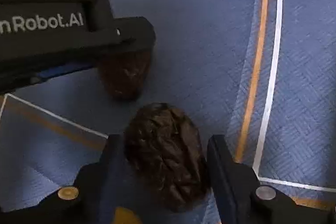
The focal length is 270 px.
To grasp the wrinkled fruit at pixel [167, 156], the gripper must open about 1.4 inches.
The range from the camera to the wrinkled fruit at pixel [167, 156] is 4.4 inches.
